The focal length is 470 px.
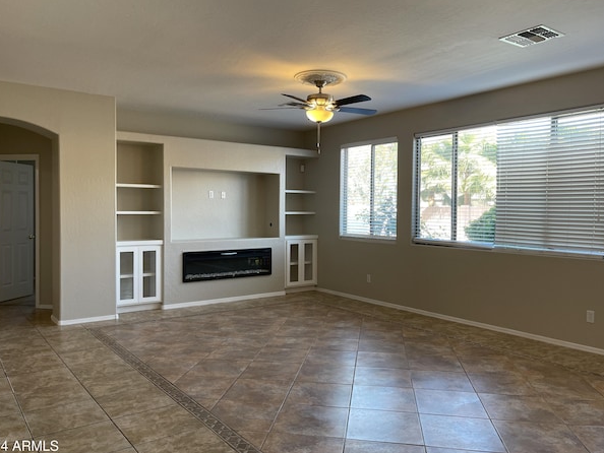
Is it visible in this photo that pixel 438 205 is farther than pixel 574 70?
Yes

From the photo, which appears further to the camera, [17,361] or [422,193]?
[422,193]

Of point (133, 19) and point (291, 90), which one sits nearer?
point (133, 19)

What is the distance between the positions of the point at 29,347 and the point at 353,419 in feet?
11.2

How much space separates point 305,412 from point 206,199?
15.5ft

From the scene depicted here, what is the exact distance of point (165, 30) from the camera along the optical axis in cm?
358

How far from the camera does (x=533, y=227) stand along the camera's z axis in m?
5.08

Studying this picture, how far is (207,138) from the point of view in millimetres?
7225

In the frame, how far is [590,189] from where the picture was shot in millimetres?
4612

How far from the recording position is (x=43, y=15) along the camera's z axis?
3.30m

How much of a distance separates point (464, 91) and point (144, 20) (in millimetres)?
3667

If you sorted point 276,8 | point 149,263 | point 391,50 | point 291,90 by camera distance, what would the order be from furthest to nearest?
1. point 149,263
2. point 291,90
3. point 391,50
4. point 276,8

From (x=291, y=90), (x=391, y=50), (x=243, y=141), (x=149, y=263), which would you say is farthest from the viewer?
(x=243, y=141)

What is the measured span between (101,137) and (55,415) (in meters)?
3.58

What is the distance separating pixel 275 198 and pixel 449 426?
16.9 feet

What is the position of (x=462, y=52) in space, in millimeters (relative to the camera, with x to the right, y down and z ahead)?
(1389, -1512, 4048)

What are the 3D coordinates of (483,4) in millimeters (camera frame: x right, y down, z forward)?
(1208, -1478, 3105)

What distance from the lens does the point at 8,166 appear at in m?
6.98

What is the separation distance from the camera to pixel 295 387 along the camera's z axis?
12.0 ft

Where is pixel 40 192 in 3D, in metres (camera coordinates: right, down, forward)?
(-3.68, -0.48, 6.57)

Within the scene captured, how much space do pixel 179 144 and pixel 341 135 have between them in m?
2.55

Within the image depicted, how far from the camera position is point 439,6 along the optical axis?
3.14 metres

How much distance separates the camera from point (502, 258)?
5338 mm
